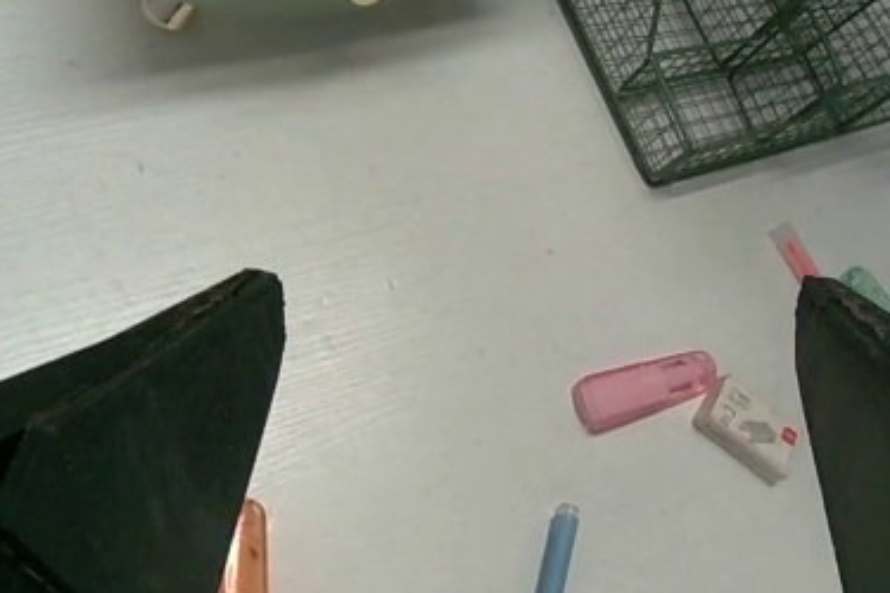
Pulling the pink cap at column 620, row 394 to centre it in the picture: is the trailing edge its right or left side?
right

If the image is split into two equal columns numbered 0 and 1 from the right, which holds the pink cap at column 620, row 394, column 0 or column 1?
column 0

